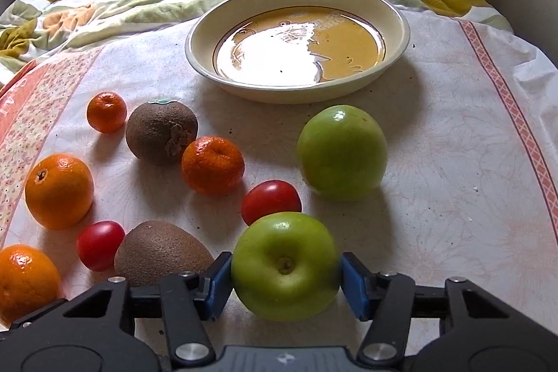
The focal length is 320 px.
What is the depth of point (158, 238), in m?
0.158
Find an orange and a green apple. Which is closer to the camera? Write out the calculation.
Orange: pixel (60, 188), depth ≈ 18.3 cm
Green apple: pixel (285, 259), depth ≈ 12.2 cm
Comparison: 12.2 < 18.3
Answer: green apple
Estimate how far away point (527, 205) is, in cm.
17.7
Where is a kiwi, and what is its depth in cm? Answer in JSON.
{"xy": [155, 249], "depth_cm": 15.3}
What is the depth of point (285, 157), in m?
0.221
